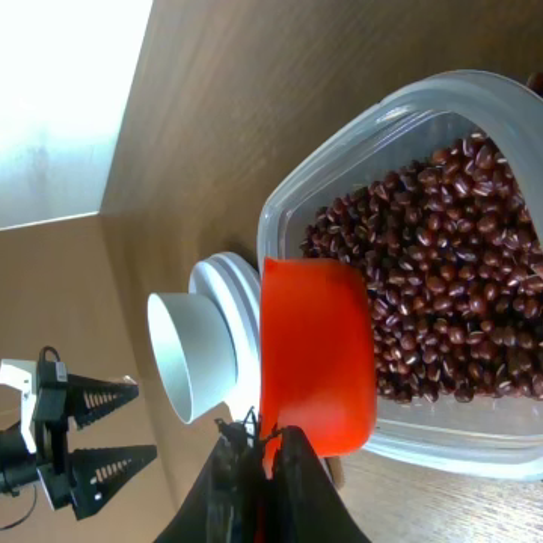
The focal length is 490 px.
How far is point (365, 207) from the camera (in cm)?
20.8
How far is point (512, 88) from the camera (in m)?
0.12
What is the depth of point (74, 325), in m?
1.16
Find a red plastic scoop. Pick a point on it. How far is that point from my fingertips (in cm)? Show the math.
Where the fingertips would meet: at (272, 450), depth ≈ 9.5 cm
Red plastic scoop: at (315, 322), depth ≈ 13.2 cm
Forward = object depth - fingertip depth = 13.2 - 9.5 = 3.7 cm
Right of the fingertips ≈ 1.2 cm
Down from the fingertips ≈ -2.1 cm
Straight-line distance = sqrt(forward^2 + right^2 + down^2) = sqrt(3.7^2 + 1.2^2 + (-2.1)^2) = 4.4 cm
